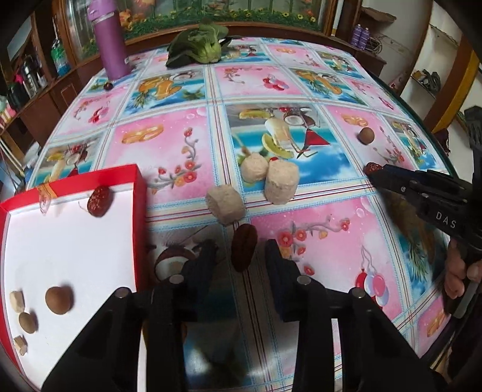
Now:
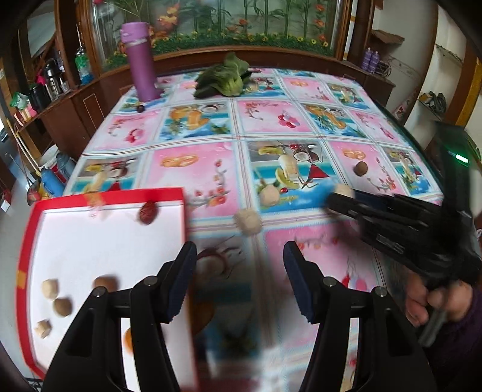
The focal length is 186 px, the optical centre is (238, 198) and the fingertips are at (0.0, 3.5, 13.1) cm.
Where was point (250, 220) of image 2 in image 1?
[228, 201]
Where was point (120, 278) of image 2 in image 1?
[73, 287]
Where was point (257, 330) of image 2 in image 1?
[247, 352]
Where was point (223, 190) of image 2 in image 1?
[193, 164]
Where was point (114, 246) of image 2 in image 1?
[66, 247]
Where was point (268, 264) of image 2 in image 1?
[257, 263]
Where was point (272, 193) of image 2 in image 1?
[258, 164]
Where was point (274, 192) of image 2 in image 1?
[261, 163]
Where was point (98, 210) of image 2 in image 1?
[50, 204]
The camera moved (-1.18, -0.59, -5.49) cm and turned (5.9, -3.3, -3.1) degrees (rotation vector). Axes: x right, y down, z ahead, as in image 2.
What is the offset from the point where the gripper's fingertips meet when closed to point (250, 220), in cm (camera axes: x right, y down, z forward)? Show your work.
In image 1: (228, 201)
Lens distortion: small
Without the rotation = (228, 201) rotated by (-5.9, 3.3, 3.1) degrees = (238, 220)
Disparity in x = 238 - 250 = -12 px
Pixels from centre = 238 - 238 = 0 px
Depth = (focal length · move right - pixels from centre · move ahead) / disparity = (186 · (-1.18) - 0 · (-5.49)) / (-12) = (-219.48 - 0) / (-12) = -219.48 / (-12) = 18.3 cm
Right of the camera = (x - centre x) · depth / focal length = (250 - 238) · 18.3 / 186 = 1.2 cm
Down from the camera = (y - centre y) · depth / focal length = (220 - 198) · 18.3 / 186 = 2.2 cm
From the fingertips = (right, down, depth) - fingertips = (1.2, 2.2, 18.3) - (0.0, 3.5, 13.1) = (1.2, -1.3, 5.2) cm
Would closing now pinch that exact spot? no
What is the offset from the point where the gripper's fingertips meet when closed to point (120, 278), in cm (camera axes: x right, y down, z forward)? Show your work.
In image 1: (73, 287)
Lens distortion: too large to triangulate
Estimated depth ≈ 14.8 cm
Right of the camera ≈ -12.0 cm
Down from the camera ≈ 8.1 cm
From the fingertips = (right, down, depth) - fingertips = (-12.0, 8.1, 14.8) - (0.0, 3.5, 13.1) = (-12.0, 4.6, 1.7) cm
Would closing now pinch that exact spot? no
